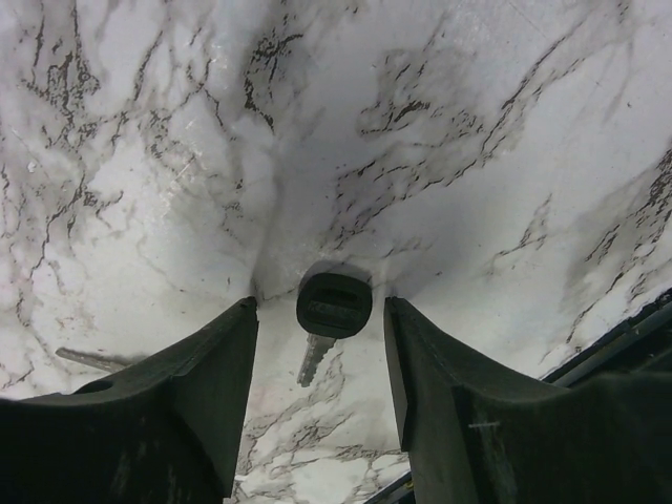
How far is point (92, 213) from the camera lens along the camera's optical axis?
13.4 cm

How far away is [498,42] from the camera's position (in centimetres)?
10.4

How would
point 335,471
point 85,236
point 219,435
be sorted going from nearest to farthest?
1. point 219,435
2. point 85,236
3. point 335,471

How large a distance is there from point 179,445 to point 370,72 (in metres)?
0.097

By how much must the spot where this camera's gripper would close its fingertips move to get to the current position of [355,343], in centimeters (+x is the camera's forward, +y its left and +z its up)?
(1.7, -1.2, -1.6)

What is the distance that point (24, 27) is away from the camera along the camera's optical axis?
4.08 inches

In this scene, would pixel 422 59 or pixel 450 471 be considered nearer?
pixel 450 471

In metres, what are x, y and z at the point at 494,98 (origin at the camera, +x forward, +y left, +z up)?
(0.112, -0.042, 0.043)

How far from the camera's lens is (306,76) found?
109 mm

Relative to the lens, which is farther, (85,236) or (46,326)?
(46,326)

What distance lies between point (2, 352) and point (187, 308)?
0.290ft

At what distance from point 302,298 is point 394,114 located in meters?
0.070

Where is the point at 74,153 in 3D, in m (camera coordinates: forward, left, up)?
(0.122, 0.080, 0.030)

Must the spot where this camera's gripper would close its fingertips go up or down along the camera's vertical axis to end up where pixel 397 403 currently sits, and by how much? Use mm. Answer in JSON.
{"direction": "down", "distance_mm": 25}

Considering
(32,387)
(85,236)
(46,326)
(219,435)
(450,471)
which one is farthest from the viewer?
(32,387)

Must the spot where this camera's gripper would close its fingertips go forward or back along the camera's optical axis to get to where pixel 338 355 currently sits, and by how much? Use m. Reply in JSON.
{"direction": "forward", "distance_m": 0.021}

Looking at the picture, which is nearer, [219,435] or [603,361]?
[219,435]

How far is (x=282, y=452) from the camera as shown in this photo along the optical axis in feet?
0.694

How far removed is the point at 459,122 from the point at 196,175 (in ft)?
0.260

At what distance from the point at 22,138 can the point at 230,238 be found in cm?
6.6

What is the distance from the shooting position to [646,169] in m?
0.123

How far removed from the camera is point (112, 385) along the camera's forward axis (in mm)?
76

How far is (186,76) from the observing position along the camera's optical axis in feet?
0.360

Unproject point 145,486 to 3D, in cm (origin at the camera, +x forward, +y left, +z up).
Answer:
(6.5, 3.1, -3.7)

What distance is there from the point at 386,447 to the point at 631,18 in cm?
19.6

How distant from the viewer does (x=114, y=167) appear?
0.409 ft

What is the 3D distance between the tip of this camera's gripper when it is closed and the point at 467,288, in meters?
0.053
